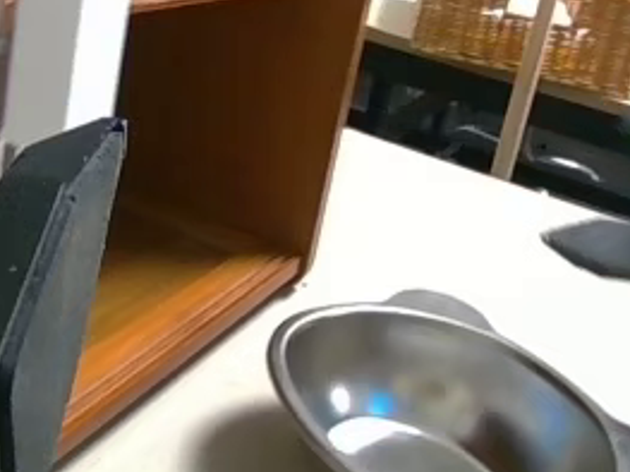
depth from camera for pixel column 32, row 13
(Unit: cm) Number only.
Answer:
22.7
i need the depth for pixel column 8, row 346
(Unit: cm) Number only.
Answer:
7.4
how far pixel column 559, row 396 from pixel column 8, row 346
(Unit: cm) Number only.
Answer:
34.4
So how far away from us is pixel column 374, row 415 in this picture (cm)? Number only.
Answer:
41.7
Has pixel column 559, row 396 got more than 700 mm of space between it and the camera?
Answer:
no
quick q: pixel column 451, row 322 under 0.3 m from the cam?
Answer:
no
